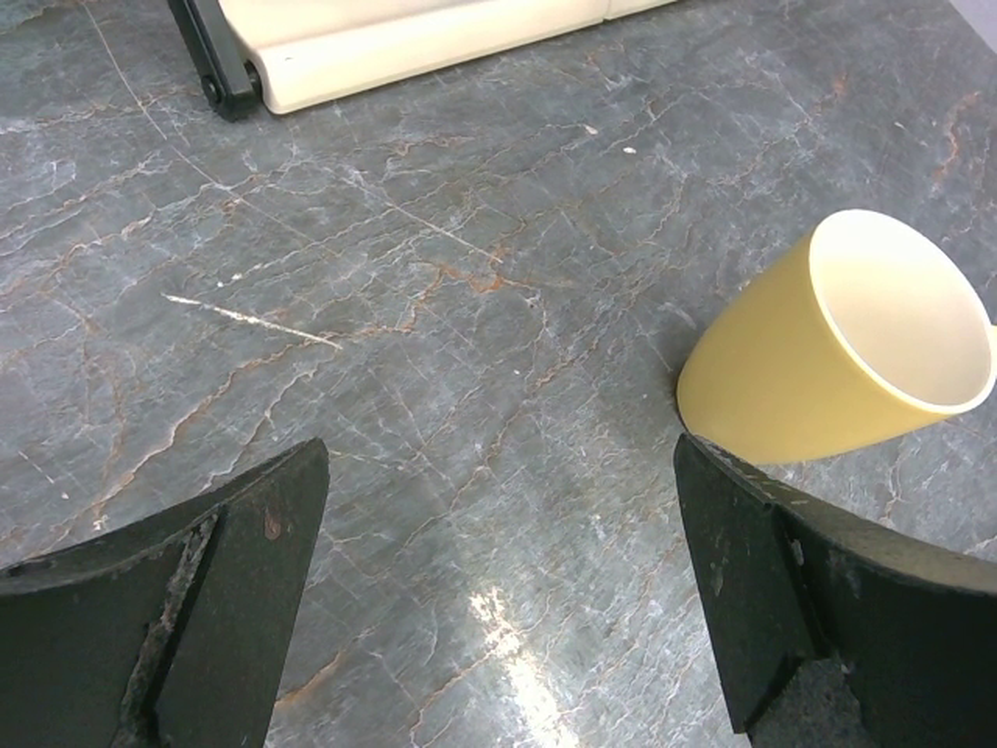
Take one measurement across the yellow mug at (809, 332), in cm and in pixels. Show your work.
True size ≈ 7.2 cm
Endpoints: (761, 276), (898, 435)
Apparent size = √((898 − 761)² + (435 − 276)²) = 210 px
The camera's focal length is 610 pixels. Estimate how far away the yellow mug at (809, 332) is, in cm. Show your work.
Distance = focal length × true size ÷ apparent size = 610 × 7.2 ÷ 210 = 20.9 cm
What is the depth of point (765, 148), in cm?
39.7
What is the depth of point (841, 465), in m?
0.308
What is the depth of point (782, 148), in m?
0.403
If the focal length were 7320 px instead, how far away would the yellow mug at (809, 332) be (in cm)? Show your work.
Distance = focal length × true size ÷ apparent size = 7320 × 7.2 ÷ 210 = 251.0 cm
